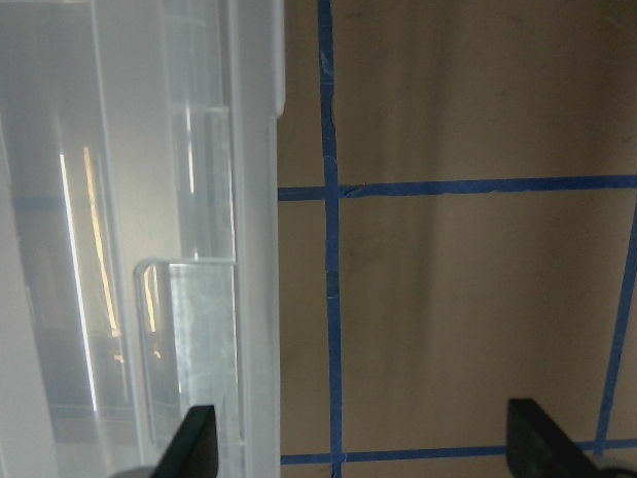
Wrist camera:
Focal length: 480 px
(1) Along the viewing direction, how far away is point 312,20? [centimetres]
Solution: 32.0 centimetres
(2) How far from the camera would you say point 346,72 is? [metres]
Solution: 0.330 metres
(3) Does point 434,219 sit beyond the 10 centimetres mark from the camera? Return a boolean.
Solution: true
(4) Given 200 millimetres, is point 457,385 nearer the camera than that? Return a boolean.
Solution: false
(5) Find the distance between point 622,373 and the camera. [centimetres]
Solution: 40.6 centimetres
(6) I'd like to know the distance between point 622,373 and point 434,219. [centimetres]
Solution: 22.0 centimetres
